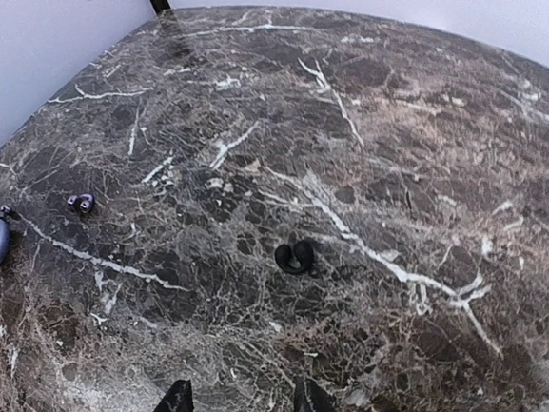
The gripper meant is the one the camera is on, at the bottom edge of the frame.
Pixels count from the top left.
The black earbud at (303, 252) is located 129 millimeters from the end effector's fingertips.
